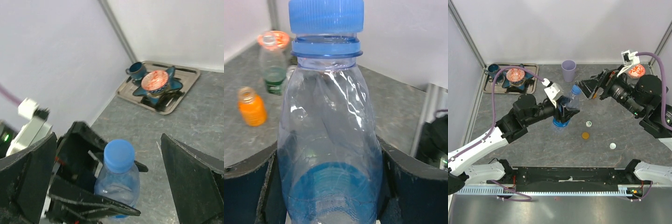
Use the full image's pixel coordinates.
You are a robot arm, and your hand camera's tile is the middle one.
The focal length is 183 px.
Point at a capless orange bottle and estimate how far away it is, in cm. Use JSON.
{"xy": [252, 108], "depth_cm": 46.4}
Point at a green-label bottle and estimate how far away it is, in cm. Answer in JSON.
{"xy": [275, 63], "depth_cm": 45.2}
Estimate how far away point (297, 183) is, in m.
0.084
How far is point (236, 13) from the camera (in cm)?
66.5
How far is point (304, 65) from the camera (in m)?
0.089
